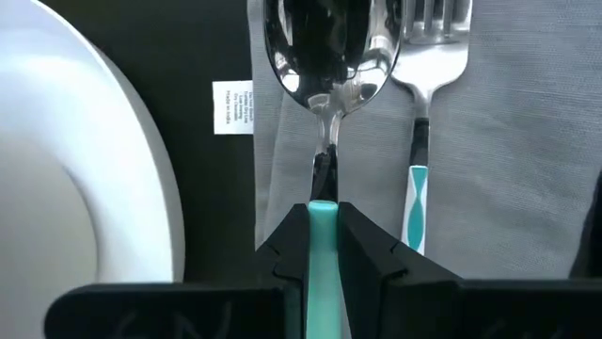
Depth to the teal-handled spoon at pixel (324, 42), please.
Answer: about 94 millimeters
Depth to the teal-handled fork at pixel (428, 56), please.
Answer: about 116 millimeters
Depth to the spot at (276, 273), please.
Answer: about 61 millimeters
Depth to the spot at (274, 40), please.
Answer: about 97 millimeters
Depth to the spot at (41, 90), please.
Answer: about 175 millimeters
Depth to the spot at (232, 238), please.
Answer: about 158 millimeters
